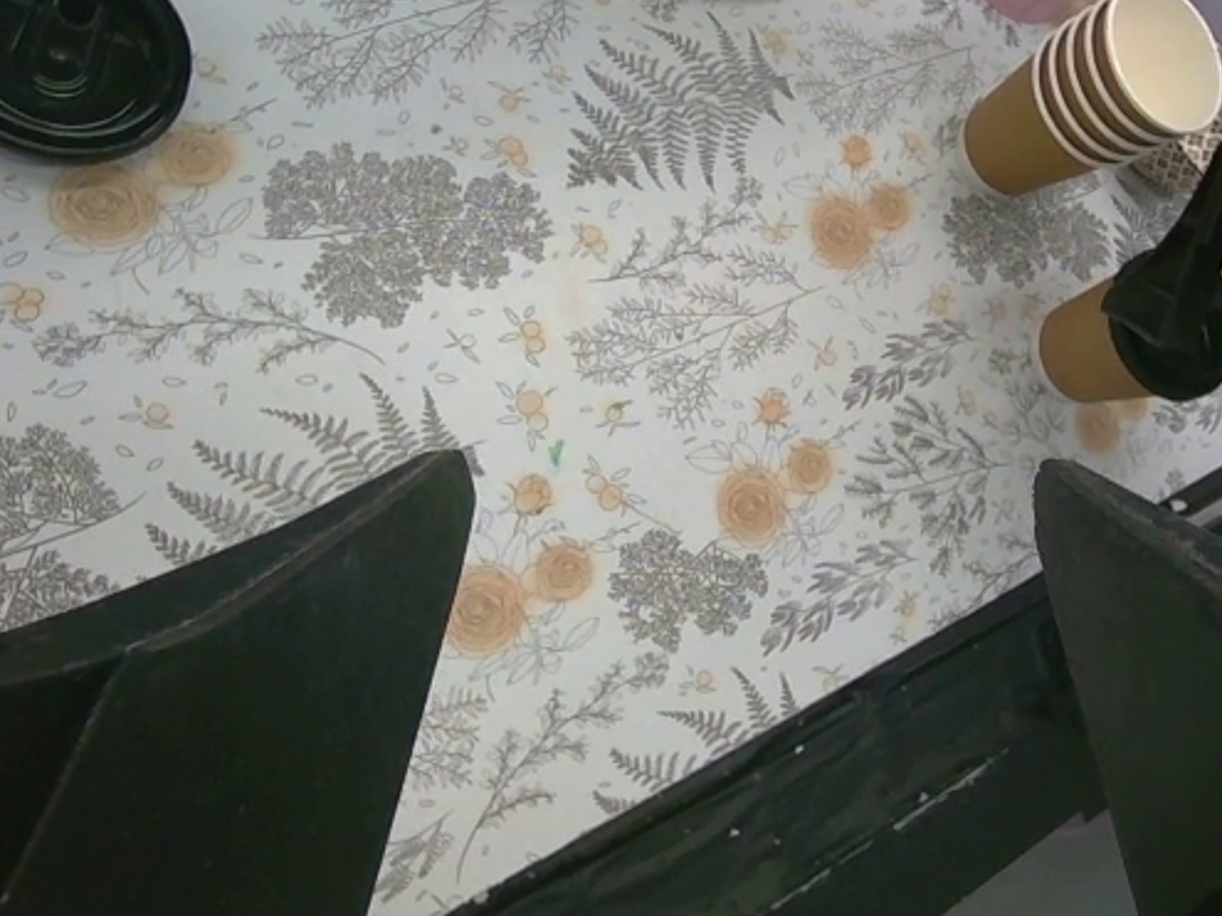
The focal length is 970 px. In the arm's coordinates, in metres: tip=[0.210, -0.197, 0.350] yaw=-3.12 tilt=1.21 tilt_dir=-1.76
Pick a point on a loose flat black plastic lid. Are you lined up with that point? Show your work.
Loose flat black plastic lid: at (75, 38)
Where the gripper would land if it went straight down: (402, 581)
Offset right in the image ≈ -0.154 m
Offset up in the image ≈ 0.213 m
Image right, in the arm's axes = (cos(yaw), sin(yaw)) = (cos(-3.12), sin(-3.12)) = (-1.000, -0.022)
Image up, in the arm's axes = (-sin(yaw), cos(yaw)) = (0.022, -1.000)
Move = offset right × image right + offset up × image up = -0.154 × (-1.000, -0.022) + 0.213 × (0.022, -1.000) = (0.159, -0.210) m
Goal = tip + move = (0.210, -0.197) + (0.159, -0.210) = (0.369, -0.407) m
Distance to move = √(0.159² + (-0.210)²) = 0.263 m
Lined up (within 0.02 m)? 0.263 ≥ 0.02, so no
